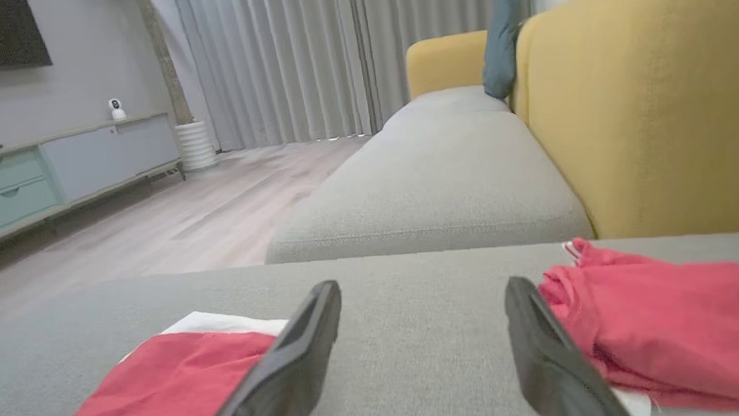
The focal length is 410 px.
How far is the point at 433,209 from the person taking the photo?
2.220ft

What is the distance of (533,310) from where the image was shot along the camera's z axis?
0.292 feet

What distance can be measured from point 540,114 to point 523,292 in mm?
1216

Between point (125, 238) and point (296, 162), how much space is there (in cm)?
134.2

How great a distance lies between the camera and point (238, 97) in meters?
4.159

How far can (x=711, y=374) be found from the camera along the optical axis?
0.590 ft

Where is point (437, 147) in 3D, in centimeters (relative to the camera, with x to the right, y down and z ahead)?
(17.1, -14.9, 103.7)

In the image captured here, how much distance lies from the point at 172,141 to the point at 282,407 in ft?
11.351

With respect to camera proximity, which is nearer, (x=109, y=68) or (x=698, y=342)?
(x=698, y=342)

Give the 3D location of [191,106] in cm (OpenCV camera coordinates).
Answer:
(-154.6, -87.9, 392.8)

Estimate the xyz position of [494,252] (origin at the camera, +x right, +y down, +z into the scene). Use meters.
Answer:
(0.139, 0.049, 0.442)

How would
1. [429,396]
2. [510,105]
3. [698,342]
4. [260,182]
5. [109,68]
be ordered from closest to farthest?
[698,342] < [429,396] < [510,105] < [260,182] < [109,68]

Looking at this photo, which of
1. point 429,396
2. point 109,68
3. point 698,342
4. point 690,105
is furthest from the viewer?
point 109,68

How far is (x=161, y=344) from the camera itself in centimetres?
28.2

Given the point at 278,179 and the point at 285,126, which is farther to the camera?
the point at 285,126

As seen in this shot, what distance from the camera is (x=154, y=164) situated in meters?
2.995

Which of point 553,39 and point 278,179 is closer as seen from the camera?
point 553,39

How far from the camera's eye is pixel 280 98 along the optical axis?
159.93 inches

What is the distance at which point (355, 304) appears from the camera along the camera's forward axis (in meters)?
0.374

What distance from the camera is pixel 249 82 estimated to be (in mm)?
4086

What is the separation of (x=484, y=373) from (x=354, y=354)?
3.96 inches

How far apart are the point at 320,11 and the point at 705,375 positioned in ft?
13.098

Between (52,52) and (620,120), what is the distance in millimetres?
3320
